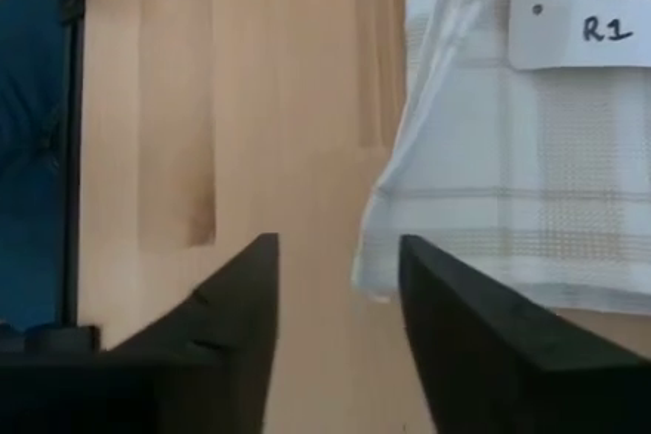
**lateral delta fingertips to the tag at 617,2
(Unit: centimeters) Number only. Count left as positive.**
-7.8

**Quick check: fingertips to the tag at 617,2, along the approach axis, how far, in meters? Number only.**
0.045

